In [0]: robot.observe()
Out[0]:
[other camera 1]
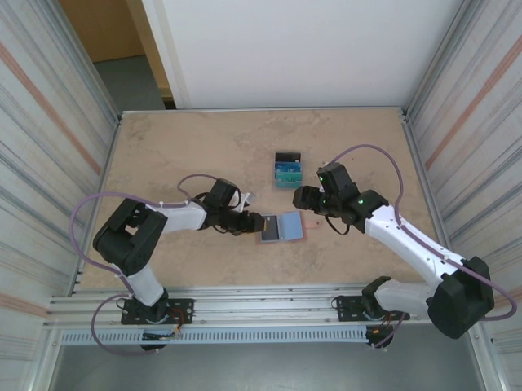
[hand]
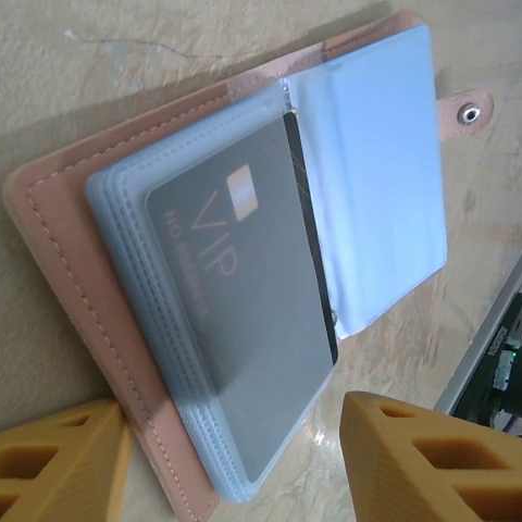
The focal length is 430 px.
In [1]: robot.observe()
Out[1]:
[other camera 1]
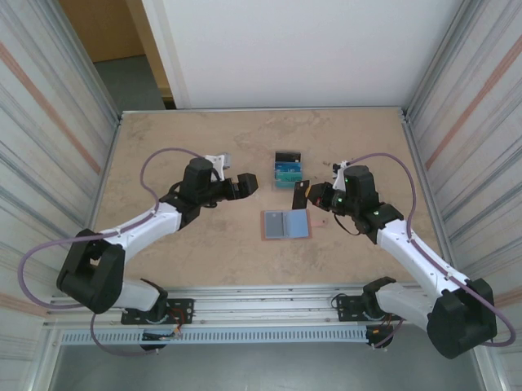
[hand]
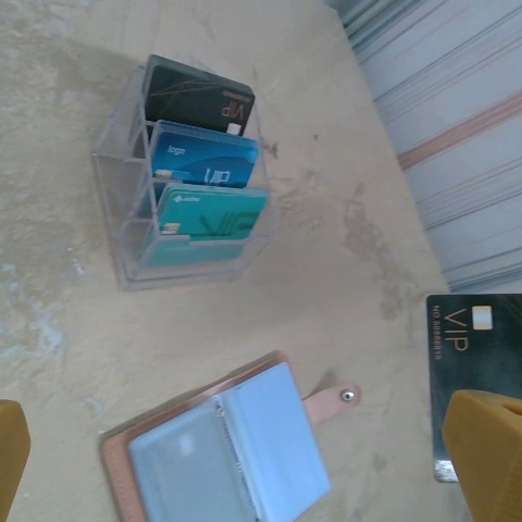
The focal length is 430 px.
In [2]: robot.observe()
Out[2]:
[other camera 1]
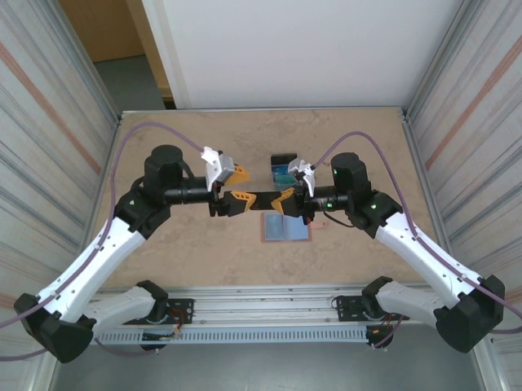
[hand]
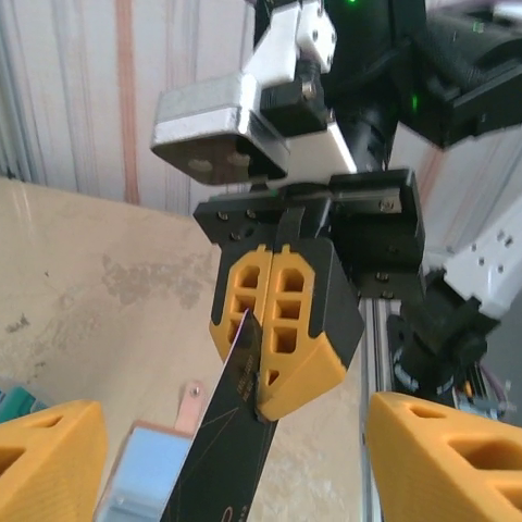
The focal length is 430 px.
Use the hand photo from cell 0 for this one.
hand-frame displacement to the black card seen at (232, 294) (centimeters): right by 0 / up by 2 / forward by 2
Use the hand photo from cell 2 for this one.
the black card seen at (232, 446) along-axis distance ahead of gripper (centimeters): 3
